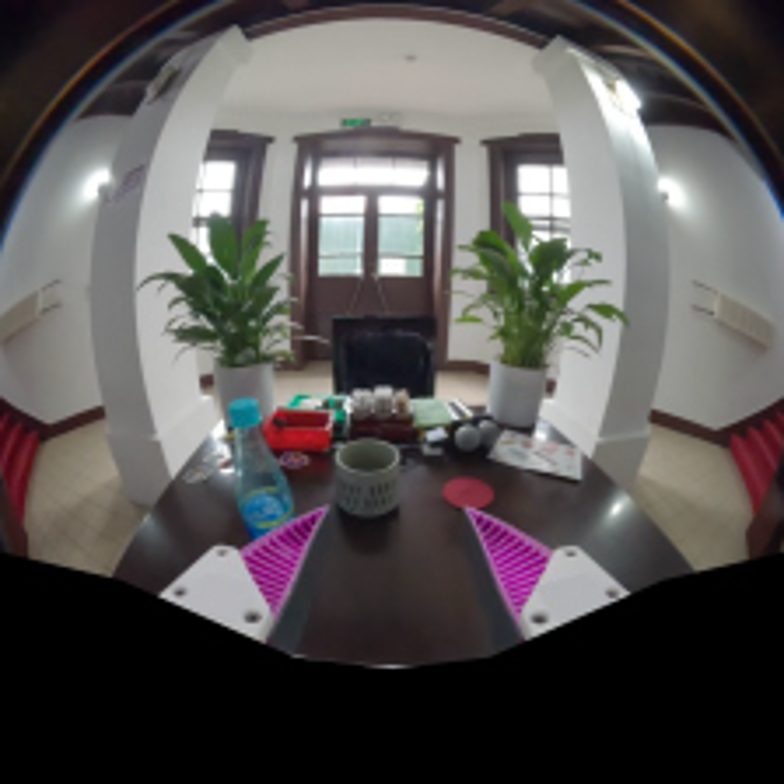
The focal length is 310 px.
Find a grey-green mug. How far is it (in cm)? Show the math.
Position in the image: (369, 477)
Opposite edges: (337, 477), (397, 477)
Apparent size = 397 - 337 = 60 px
True size: about 8.5 cm
Distance from the camera = focal length * true size / apparent size = 310 * 8.5 / 60 = 43.9 cm
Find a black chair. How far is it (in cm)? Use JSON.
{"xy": [383, 355], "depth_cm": 115.0}
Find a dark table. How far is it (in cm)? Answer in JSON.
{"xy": [386, 579], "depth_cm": 33.6}
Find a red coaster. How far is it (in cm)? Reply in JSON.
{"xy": [470, 495], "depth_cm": 49.2}
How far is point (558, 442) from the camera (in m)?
0.656
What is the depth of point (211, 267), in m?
0.566
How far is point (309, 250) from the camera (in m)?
3.478
